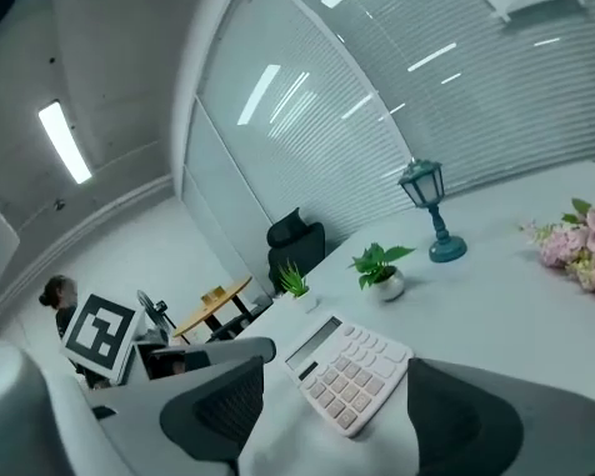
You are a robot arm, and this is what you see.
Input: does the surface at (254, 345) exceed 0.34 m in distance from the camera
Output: No
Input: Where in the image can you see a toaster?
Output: I can't spot any toaster.
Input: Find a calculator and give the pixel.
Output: (348, 372)
